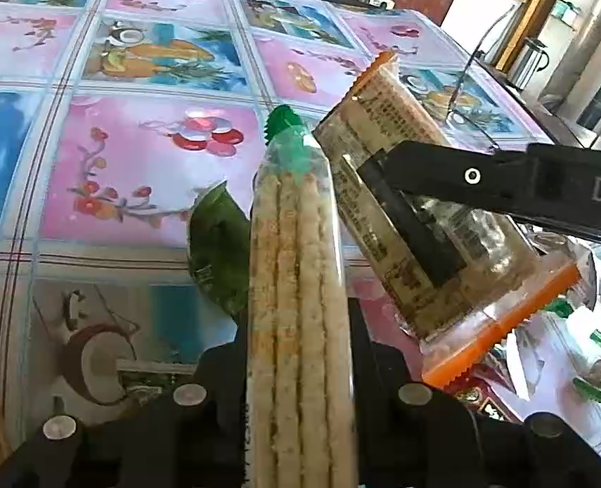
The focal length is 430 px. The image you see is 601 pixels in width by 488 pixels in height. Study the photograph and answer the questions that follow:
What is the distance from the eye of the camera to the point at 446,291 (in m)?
0.150

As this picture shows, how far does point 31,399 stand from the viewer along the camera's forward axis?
0.126 metres

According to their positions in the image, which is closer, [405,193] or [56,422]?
[56,422]

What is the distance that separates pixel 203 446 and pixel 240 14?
17.72 inches

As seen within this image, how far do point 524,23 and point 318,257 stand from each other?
8.265 feet

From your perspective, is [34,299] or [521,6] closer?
[34,299]

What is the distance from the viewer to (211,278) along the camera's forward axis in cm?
17.6

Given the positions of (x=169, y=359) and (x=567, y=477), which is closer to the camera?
(x=567, y=477)

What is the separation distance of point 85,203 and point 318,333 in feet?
0.513

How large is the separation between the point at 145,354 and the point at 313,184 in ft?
0.324

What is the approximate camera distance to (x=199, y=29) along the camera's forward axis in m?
0.360

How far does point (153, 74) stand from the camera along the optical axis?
0.285 meters

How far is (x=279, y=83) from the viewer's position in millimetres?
332

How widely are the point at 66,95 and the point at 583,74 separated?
307.3 cm

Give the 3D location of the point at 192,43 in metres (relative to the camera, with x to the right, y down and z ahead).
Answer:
(-0.095, -0.172, 0.339)

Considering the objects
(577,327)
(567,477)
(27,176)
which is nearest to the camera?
(567,477)

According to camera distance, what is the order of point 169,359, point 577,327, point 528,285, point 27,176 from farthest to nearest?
1. point 577,327
2. point 27,176
3. point 169,359
4. point 528,285

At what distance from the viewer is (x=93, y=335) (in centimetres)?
15.2

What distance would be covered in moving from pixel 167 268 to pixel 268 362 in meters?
0.117

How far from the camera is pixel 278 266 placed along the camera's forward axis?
0.095m

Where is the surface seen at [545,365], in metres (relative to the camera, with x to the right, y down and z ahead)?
(0.144, 0.075, 0.219)

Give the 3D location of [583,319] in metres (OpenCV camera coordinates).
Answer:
(0.200, 0.059, 0.257)

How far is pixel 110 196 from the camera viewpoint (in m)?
0.200
